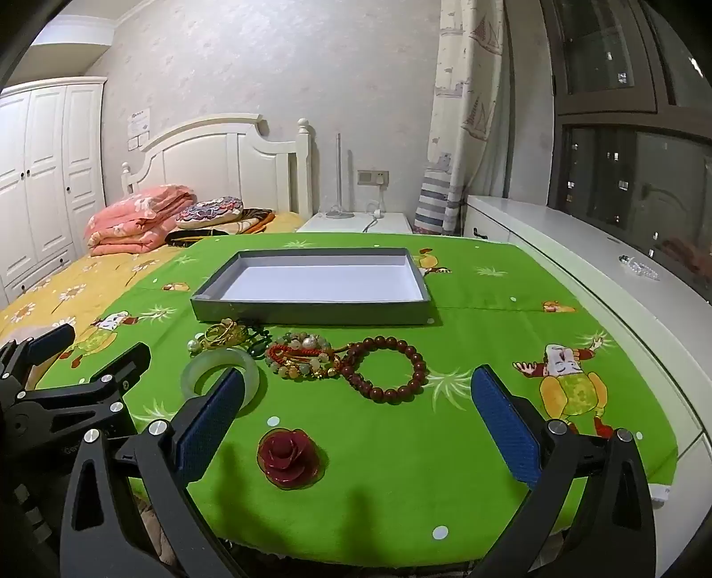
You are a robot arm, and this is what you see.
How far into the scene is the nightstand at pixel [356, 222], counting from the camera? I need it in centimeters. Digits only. 133.1
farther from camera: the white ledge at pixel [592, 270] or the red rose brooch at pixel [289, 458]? white ledge
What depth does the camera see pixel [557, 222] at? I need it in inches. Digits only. 24.4
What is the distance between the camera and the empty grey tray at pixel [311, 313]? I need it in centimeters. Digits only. 30.2
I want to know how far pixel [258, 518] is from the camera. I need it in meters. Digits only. 0.124
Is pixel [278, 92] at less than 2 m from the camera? yep
